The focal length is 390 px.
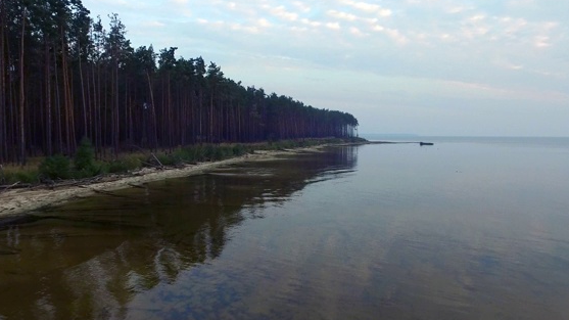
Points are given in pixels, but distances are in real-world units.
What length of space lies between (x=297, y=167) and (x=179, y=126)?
24526 millimetres

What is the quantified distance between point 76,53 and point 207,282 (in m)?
40.8

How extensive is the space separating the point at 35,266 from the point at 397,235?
12.6m

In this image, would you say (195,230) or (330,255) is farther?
(195,230)

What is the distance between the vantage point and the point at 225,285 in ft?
32.5

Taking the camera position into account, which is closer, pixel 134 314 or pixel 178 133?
pixel 134 314

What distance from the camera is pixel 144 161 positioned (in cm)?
4047

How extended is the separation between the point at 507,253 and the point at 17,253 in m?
16.2

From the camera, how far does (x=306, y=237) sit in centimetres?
1510

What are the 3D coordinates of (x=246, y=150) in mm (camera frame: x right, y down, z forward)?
(-7018, -1720, 71496)

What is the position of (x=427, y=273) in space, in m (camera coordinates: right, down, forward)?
(4.14, 3.28, 11.28)

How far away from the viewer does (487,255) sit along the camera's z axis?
13.3m

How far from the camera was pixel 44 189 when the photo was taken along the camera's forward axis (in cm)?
2368

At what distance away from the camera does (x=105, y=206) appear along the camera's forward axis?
20349 millimetres

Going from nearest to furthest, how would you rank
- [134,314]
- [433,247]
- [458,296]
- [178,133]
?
[134,314] < [458,296] < [433,247] < [178,133]

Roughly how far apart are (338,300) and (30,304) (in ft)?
22.5

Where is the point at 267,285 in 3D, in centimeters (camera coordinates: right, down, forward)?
(-45, 324, 1002)

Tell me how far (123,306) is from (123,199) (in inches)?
603

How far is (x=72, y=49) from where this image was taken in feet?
135

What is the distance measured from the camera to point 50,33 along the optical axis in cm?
3210

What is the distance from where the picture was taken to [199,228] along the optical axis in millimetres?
16099

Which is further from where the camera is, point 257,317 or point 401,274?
point 401,274

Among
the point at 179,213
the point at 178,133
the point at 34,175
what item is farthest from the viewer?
the point at 178,133
